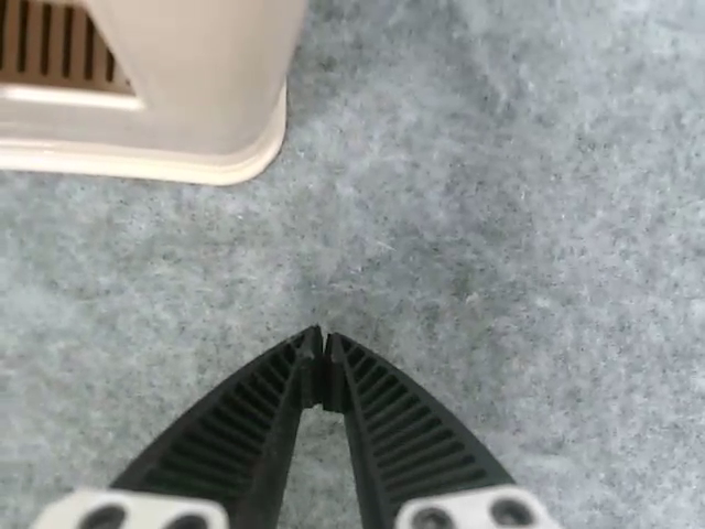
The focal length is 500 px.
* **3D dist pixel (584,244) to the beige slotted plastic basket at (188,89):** 13.1 cm
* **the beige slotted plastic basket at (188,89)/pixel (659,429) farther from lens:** pixel (659,429)
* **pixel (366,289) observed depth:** 14.4 cm
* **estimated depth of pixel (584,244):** 15.9 cm
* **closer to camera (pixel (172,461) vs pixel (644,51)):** pixel (172,461)
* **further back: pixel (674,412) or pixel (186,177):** pixel (674,412)
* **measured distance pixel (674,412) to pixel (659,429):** 0.8 cm
